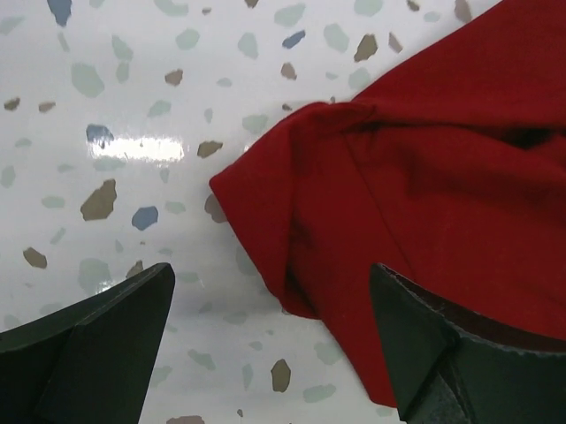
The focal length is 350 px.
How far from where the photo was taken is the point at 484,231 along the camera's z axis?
22.5 centimetres

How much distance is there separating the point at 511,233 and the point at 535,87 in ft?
0.302

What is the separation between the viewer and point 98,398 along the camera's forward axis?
0.288 feet

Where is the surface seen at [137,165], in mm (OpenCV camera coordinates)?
(-85, -28, 194)

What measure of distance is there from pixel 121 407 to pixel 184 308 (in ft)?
0.330

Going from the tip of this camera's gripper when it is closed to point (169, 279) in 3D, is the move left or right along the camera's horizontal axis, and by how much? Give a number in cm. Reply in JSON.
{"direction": "left", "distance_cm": 4.1}

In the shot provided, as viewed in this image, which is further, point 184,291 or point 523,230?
point 523,230

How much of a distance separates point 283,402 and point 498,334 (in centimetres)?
17.0

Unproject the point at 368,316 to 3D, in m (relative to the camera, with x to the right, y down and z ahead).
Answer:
(0.049, 0.062, 0.211)

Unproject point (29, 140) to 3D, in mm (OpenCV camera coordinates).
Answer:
(-140, -40, 184)

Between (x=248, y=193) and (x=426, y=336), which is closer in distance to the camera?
(x=426, y=336)

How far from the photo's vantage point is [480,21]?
0.205 m

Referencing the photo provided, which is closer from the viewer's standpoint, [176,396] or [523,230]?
[176,396]

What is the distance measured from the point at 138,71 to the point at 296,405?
21.9 cm

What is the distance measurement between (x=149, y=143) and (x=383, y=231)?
0.487 feet

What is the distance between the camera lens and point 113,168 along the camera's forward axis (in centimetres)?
19.1

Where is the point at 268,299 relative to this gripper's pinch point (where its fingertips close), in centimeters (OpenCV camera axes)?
(-0.4, 2.7, 5.9)

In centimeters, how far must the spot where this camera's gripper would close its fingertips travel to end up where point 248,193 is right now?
4.6

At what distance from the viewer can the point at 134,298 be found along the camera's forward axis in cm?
10.8

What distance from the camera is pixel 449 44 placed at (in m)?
0.205

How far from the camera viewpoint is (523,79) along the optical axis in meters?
0.205

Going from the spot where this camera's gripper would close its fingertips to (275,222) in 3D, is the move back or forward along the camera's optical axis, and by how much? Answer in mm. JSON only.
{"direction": "forward", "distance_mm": 26}

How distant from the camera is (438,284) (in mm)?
222

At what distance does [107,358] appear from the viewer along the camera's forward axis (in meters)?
0.092

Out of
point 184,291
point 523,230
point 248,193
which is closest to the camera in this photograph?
point 248,193

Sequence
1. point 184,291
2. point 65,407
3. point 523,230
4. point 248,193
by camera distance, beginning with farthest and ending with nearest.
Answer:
point 523,230 > point 184,291 > point 248,193 > point 65,407
